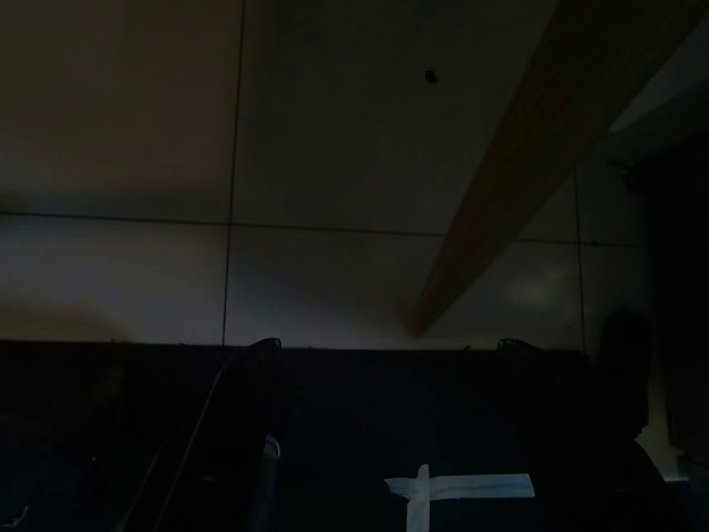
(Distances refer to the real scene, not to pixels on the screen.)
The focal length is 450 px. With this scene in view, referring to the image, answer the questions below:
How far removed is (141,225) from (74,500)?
0.306 m

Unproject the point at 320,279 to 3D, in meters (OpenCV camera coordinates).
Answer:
(-0.041, 0.023, 0.566)

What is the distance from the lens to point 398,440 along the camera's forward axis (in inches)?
21.38

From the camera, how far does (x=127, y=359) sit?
0.515 m

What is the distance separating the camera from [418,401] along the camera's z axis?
0.555 metres

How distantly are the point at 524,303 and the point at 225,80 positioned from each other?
490 mm

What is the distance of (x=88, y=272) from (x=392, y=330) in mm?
370

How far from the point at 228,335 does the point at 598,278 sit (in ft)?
1.642

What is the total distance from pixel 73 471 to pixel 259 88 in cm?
49.6

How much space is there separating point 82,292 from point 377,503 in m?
0.424

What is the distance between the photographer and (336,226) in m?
0.579

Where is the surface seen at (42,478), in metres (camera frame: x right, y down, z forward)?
(-0.326, 0.228, 0.476)

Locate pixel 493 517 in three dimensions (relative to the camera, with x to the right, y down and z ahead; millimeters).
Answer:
(171, 311, 547)

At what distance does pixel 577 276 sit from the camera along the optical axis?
618mm

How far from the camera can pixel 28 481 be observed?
473mm

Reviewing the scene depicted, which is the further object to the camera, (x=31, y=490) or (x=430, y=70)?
(x=430, y=70)

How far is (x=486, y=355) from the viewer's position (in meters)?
0.581

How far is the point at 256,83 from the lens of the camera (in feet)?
1.933

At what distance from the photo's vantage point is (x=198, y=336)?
534mm
